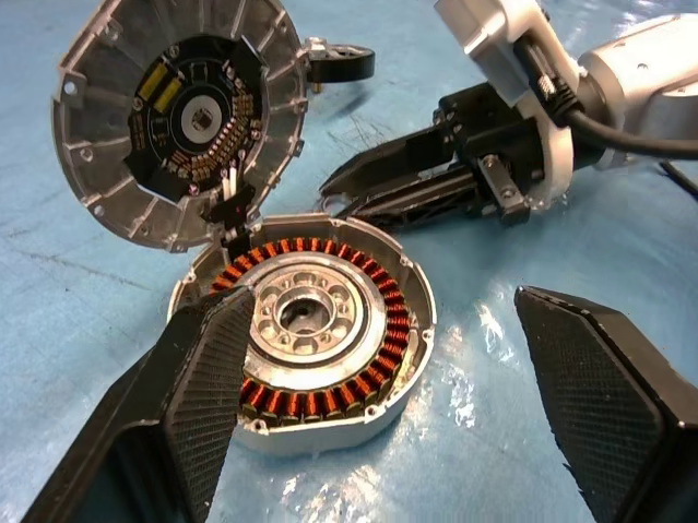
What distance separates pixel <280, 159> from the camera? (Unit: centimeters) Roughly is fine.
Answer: approx. 17 centimeters
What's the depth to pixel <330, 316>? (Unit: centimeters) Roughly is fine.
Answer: approx. 15 centimeters
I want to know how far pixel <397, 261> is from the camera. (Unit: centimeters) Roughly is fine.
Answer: approx. 16 centimeters
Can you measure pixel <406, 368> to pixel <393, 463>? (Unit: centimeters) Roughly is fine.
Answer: approx. 3 centimeters
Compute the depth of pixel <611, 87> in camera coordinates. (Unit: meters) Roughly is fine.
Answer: approx. 0.18 meters
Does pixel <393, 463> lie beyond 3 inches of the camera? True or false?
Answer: true
